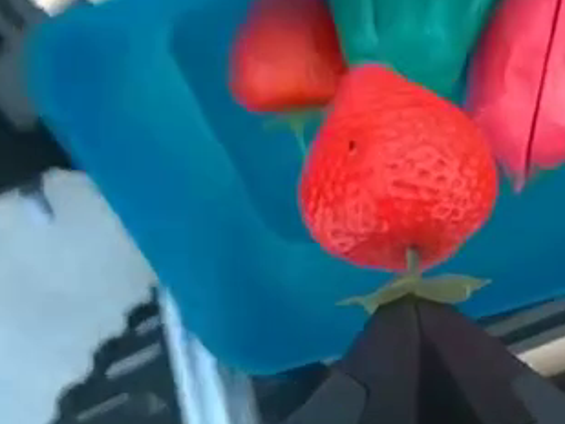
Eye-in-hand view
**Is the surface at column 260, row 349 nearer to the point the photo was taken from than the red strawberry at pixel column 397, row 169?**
no

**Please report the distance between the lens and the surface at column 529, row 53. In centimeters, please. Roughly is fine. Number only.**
15

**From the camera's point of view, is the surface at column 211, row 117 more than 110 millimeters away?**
yes

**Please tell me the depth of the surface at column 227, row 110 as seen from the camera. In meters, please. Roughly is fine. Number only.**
0.23

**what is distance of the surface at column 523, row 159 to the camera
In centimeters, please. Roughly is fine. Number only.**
17

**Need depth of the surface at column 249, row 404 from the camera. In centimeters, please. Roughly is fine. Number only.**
22

